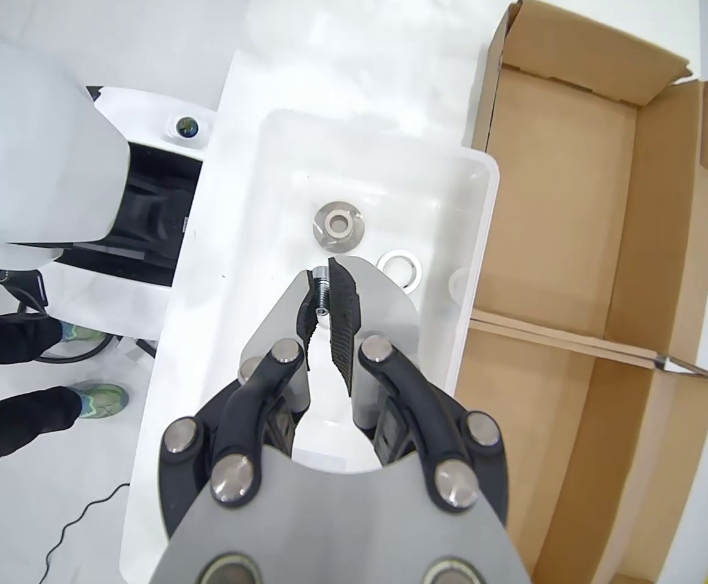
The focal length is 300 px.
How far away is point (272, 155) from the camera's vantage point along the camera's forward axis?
25.0 cm

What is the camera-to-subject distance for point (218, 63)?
965 mm

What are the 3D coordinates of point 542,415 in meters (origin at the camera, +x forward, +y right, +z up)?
(0.342, 0.214, -0.143)

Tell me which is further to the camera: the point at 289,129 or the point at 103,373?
the point at 103,373

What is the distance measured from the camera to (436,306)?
12.23 inches

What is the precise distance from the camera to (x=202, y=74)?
965mm

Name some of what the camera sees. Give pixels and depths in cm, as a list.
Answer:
- single white shallow plastic tray (399,179): 31.4 cm

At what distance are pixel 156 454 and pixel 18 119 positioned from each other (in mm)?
341

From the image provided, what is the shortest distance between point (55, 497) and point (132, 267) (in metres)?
1.035

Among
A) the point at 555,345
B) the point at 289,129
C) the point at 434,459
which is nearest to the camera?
the point at 434,459

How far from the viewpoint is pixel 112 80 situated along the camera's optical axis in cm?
95.9

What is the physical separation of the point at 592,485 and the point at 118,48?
169.0 centimetres

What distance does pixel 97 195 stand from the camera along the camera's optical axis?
12.09 inches

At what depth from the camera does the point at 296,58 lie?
0.320 meters

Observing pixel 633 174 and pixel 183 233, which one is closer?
pixel 633 174

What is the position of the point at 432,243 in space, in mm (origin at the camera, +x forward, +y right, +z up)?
(330, 83, 53)

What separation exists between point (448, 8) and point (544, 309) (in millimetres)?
374

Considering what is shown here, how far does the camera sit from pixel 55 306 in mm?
644
